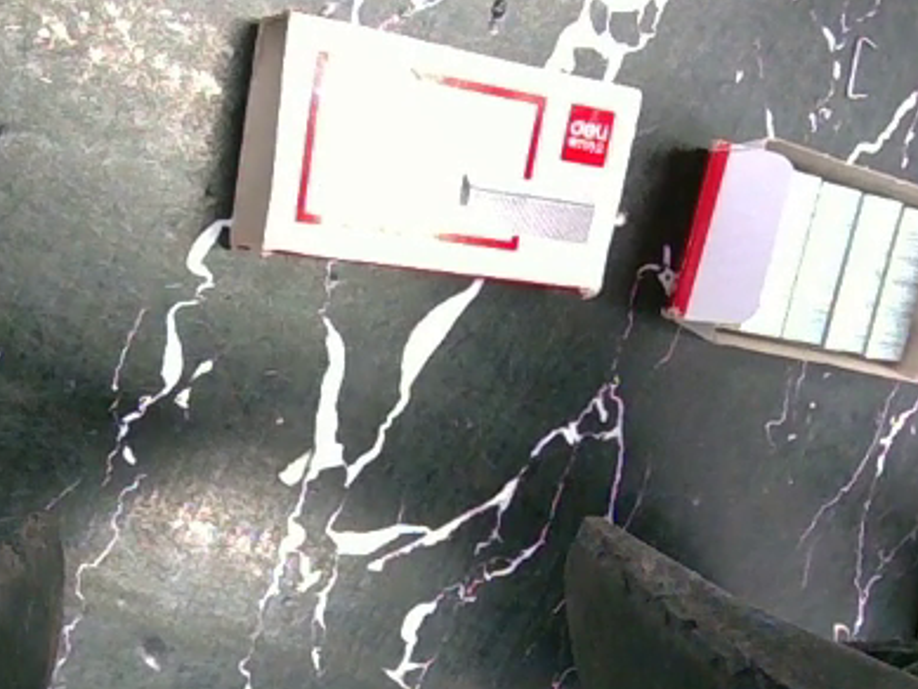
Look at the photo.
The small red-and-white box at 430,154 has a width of 3.6 centimeters.
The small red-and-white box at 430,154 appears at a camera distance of 17.0 centimeters.
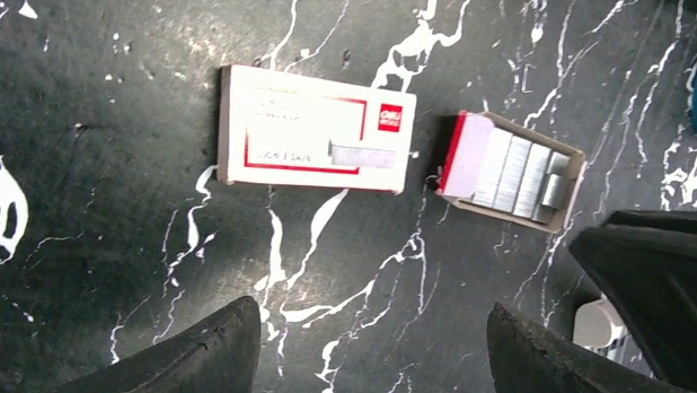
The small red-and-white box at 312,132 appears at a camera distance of 16.8 centimeters.
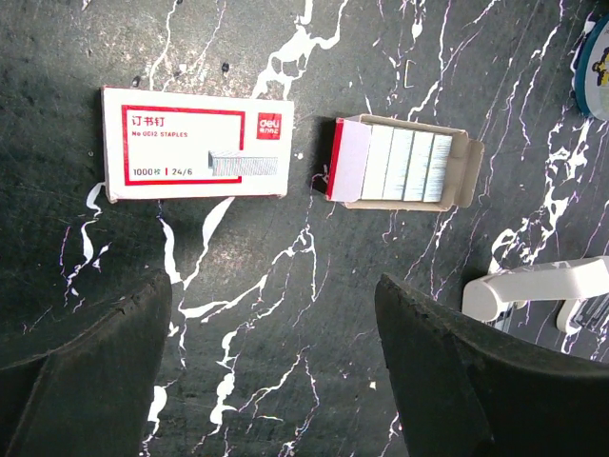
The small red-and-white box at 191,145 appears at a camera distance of 14.6 centimeters.
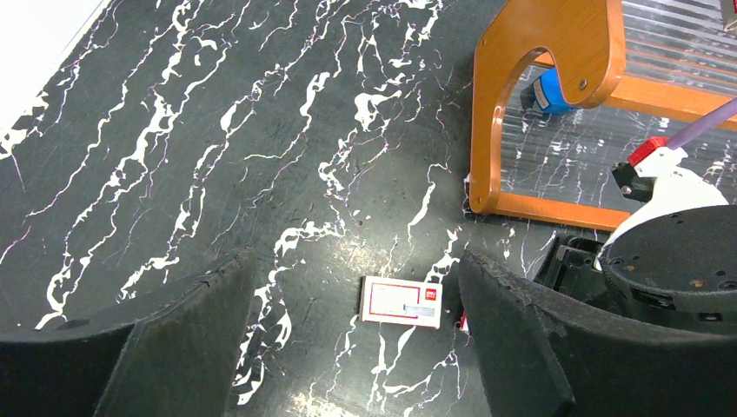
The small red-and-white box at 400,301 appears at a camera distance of 31.9 centimeters.
